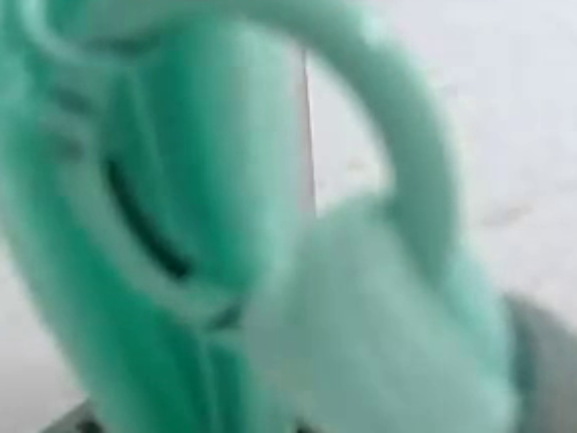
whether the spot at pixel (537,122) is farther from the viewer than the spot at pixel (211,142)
yep
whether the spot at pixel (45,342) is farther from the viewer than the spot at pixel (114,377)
yep
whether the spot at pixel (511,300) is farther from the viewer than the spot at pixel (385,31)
nope
